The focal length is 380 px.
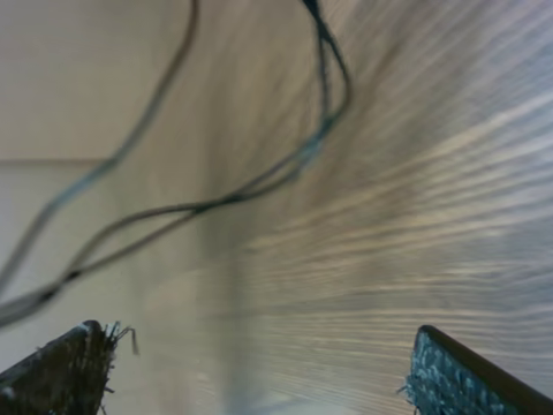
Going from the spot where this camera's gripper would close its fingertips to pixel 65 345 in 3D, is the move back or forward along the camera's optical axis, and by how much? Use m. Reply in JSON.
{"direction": "back", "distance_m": 0.021}

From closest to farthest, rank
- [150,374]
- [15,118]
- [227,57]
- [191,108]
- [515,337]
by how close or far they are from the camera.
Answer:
1. [515,337]
2. [227,57]
3. [191,108]
4. [15,118]
5. [150,374]

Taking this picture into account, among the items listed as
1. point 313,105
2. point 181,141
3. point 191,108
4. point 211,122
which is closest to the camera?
point 313,105

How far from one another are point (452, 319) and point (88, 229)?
0.984 meters

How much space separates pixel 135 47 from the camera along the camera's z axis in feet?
2.053

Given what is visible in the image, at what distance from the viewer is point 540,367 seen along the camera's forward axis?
175 mm

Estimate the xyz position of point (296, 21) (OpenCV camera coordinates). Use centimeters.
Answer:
(1.6, -14.9, 29.8)

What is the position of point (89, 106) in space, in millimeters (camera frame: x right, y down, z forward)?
(-391, -211, 764)

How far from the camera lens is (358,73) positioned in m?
0.249

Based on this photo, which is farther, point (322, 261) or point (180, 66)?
point (180, 66)

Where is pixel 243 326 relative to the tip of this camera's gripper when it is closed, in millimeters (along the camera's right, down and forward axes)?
(-37, 109, 353)

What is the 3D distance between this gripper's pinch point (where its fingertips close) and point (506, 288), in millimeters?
146

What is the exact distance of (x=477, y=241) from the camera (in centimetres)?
19.4

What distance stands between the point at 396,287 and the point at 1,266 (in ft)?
3.238

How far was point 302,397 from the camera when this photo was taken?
354 millimetres

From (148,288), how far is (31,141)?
439mm

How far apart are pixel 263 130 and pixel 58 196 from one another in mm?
833

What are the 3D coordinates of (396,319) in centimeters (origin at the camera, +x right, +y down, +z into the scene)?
(7.8, 7.3, 24.6)

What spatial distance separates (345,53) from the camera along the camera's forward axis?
0.843ft

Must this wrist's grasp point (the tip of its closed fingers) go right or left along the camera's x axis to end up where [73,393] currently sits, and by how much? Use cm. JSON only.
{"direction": "left", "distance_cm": 3.9}

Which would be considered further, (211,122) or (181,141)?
(181,141)

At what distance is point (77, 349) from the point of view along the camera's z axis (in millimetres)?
75

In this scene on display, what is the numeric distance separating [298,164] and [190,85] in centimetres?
27.0

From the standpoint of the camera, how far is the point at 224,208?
459mm

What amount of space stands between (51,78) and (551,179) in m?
0.750

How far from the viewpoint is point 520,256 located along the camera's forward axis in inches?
6.97

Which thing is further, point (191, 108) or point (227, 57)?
point (191, 108)
